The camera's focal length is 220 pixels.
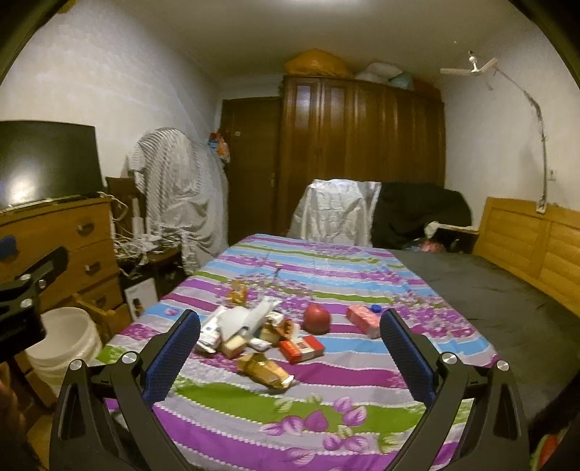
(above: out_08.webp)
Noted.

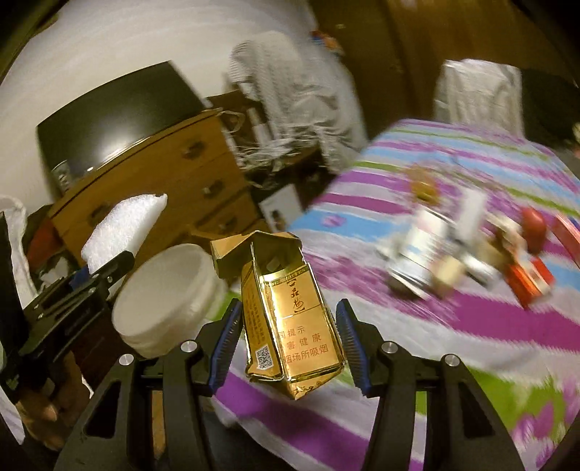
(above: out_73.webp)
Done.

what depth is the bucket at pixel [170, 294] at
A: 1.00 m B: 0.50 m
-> B: 0.50 m
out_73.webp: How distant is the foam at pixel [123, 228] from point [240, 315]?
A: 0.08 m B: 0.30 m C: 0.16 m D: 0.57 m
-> C: 0.16 m
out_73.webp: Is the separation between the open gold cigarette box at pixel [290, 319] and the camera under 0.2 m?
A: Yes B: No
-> A: Yes
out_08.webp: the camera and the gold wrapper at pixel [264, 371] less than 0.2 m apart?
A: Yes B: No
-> B: No
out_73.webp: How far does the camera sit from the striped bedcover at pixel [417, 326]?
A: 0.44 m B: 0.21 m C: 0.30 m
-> B: 0.21 m
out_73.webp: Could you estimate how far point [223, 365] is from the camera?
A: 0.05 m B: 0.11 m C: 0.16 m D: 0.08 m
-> D: 0.08 m
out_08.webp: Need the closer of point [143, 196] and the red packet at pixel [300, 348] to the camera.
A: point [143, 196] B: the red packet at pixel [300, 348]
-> B: the red packet at pixel [300, 348]
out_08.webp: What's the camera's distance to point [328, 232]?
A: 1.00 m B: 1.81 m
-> B: 1.81 m
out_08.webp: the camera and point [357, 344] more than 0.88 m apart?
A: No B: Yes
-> A: No
